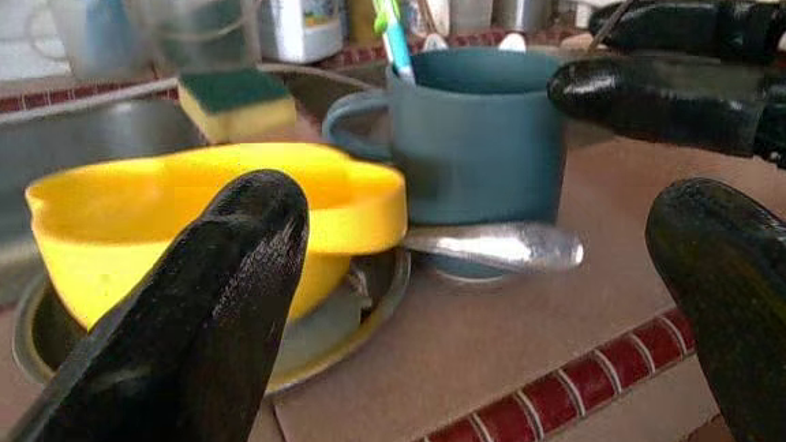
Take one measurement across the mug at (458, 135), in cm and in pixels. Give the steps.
True span ≈ 10.3 cm
Edge pixels: (326, 139), (564, 133)
Span in pixels = √((564 - 326)² + (139 - 133)²) = 238 px
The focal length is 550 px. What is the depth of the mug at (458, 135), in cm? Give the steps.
Depth = focal length · true span / span in pixels = 550 · 10.3 / 238 = 23.8 cm
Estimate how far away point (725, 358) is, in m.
0.078
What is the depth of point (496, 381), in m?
0.205
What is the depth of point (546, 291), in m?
0.251
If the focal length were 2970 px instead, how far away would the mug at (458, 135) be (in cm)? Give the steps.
Depth = focal length · true span / span in pixels = 2970 · 10.3 / 238 = 128.5 cm
